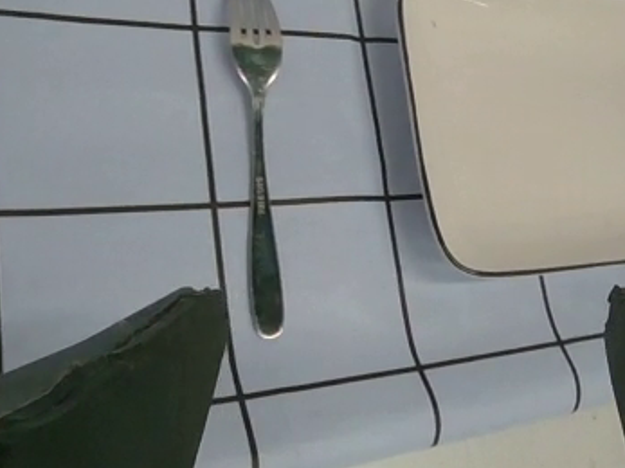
closest to lens, point (179, 332) or point (197, 51):
point (179, 332)
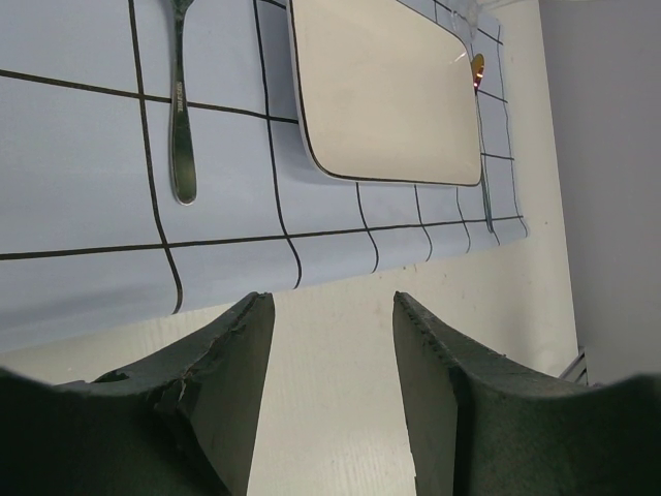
closest to lens, point (570, 222) or point (297, 205):
point (297, 205)
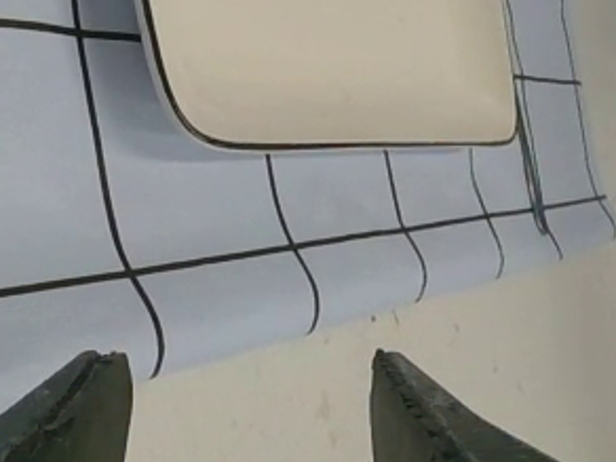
closest to lens, point (511, 448) or point (123, 418):
point (511, 448)
